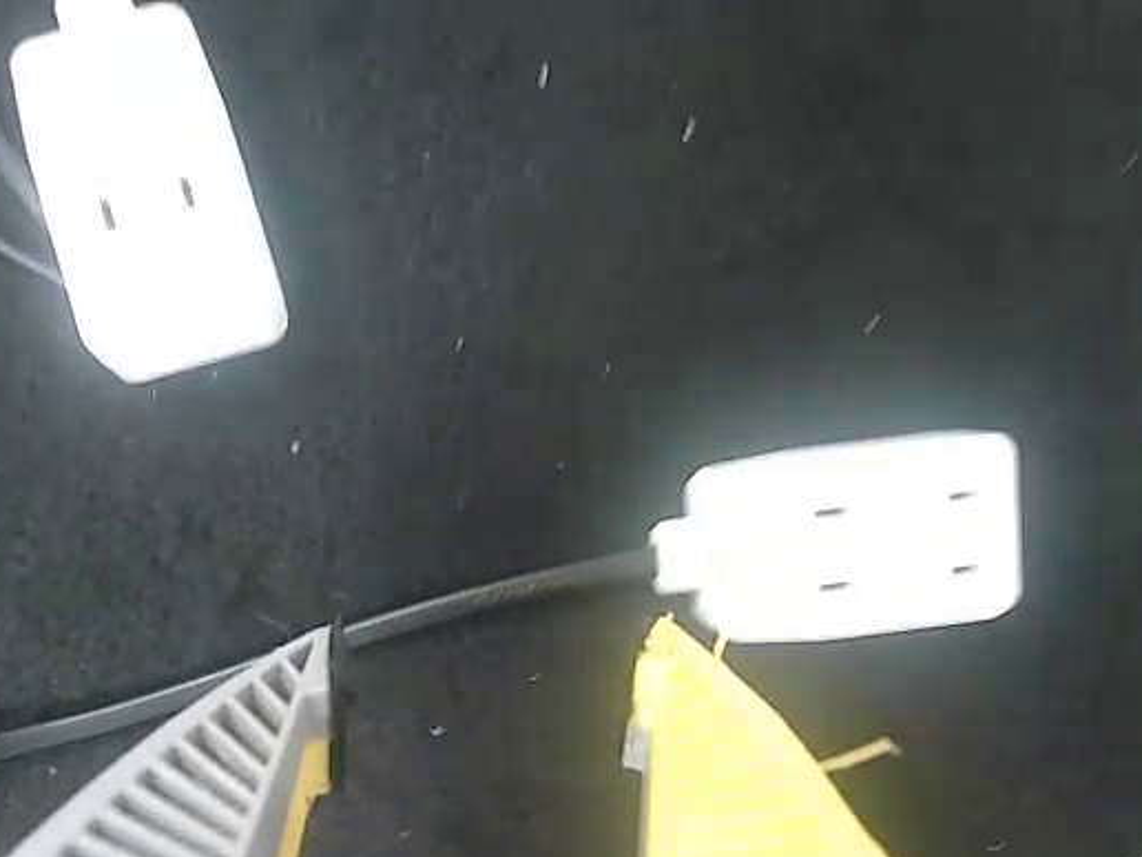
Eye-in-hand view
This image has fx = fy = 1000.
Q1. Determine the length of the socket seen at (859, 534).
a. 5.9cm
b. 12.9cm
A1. a. 5.9cm

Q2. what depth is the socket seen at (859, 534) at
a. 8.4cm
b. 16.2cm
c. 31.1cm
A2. b. 16.2cm

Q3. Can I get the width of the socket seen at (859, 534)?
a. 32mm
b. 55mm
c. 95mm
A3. a. 32mm

